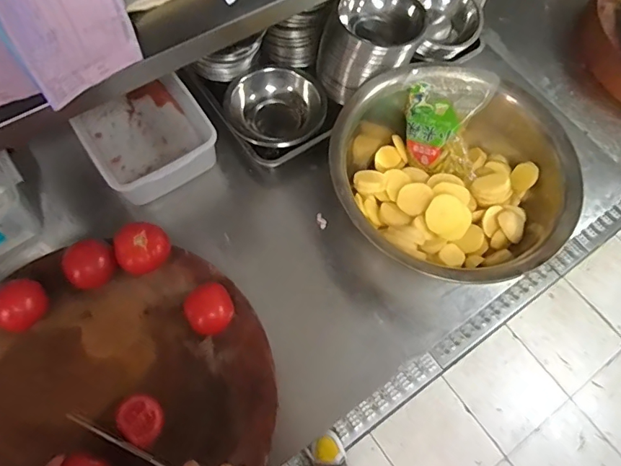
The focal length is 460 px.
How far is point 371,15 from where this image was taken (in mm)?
854

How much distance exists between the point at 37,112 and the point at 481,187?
702 mm

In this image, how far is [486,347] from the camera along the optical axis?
1.538m

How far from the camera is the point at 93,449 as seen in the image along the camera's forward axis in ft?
2.106

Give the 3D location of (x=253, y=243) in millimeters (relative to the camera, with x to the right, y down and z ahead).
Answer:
(-113, 21, 909)

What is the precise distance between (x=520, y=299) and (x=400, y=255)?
3.729 ft

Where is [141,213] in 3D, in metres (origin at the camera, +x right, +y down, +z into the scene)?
(-0.323, -0.038, 0.880)

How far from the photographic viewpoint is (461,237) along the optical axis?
798 millimetres

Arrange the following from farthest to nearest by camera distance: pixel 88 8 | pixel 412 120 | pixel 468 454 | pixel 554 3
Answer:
pixel 468 454, pixel 554 3, pixel 412 120, pixel 88 8

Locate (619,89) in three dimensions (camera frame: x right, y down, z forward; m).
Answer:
(0.673, -0.312, 0.995)

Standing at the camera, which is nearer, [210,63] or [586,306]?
[210,63]

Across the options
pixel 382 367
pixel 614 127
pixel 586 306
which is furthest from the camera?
pixel 586 306

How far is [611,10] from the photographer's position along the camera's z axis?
3.329ft

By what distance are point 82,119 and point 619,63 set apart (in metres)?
1.131

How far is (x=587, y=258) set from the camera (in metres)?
1.688

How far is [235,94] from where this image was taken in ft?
2.937

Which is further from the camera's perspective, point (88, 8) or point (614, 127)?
point (614, 127)

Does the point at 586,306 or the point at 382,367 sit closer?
the point at 382,367

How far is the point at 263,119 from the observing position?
1.025m

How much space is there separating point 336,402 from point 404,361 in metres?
0.132

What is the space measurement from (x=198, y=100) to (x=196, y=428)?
592mm

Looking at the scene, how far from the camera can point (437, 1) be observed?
94.2 centimetres

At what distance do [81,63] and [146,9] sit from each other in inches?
6.35
